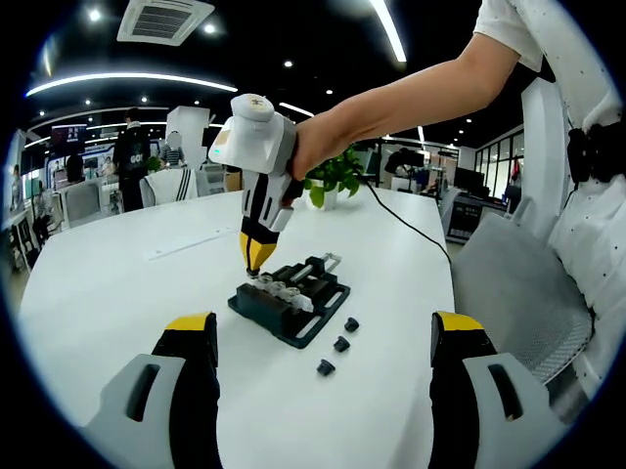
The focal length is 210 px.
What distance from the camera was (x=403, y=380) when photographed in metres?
0.17

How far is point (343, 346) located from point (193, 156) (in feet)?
19.79

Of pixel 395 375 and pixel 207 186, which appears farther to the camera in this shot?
pixel 207 186

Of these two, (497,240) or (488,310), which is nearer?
(488,310)

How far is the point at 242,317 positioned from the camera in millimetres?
258

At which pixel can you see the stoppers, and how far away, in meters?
(341, 344), 0.216 meters

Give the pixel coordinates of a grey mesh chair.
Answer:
[518, 294]

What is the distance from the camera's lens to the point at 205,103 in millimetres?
4496

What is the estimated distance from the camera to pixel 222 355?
0.615 feet

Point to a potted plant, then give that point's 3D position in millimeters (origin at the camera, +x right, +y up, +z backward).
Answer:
(337, 176), at (75, 206, -837)

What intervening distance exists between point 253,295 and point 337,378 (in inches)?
5.68

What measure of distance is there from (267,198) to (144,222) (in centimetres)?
69.6

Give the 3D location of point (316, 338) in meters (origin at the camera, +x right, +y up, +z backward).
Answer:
(-0.004, -0.144, -0.236)

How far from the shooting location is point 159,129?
14.885 ft

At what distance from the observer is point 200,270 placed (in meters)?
0.36

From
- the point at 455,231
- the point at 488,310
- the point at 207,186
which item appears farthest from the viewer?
the point at 455,231

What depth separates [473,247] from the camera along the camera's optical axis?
0.38 meters

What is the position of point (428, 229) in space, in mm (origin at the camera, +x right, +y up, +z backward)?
(436, -12, -745)

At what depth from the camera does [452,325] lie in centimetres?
7.4

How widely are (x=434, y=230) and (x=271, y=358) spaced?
75.2cm
